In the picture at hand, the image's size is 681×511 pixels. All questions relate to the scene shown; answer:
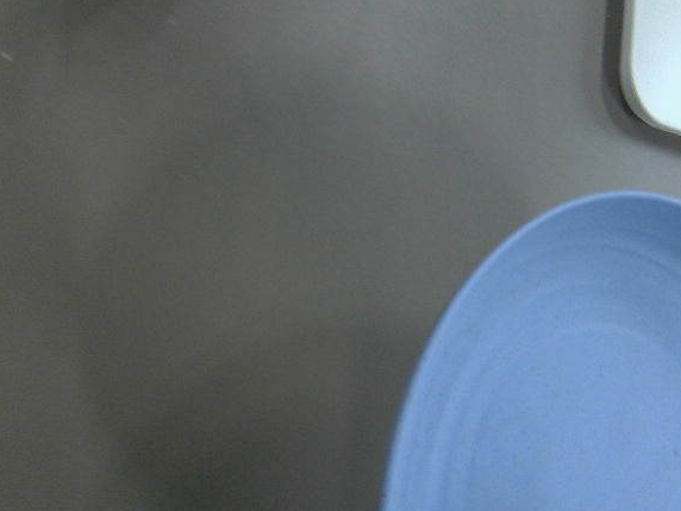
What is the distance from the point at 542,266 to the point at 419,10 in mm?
160

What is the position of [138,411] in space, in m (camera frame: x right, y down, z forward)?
(-0.081, 0.063, 0.223)

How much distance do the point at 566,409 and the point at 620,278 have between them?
0.186 ft

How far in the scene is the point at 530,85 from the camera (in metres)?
0.313

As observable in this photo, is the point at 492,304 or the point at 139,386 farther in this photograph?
the point at 139,386

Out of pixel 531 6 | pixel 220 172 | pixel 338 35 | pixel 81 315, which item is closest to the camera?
pixel 81 315

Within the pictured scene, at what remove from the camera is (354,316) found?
263 mm

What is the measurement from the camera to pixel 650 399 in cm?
22.7

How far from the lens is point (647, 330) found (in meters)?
0.230

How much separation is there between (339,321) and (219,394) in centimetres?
6.3

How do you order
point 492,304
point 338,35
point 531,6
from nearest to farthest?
point 492,304, point 338,35, point 531,6

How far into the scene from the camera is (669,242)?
0.724ft

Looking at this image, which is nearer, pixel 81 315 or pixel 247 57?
pixel 81 315

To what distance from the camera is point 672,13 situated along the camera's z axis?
0.359 m

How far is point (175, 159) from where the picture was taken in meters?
0.234

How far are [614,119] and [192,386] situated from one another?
28.8cm

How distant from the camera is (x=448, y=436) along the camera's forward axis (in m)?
0.188

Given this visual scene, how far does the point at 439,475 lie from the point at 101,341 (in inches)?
5.43

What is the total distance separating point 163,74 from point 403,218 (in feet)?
0.421

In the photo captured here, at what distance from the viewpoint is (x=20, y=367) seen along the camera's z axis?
20.6cm

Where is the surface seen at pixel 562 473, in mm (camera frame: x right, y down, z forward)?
(83, 81, 207)

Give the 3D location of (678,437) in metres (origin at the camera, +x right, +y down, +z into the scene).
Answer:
(0.139, 0.075, 0.228)

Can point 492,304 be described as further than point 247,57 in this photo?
No
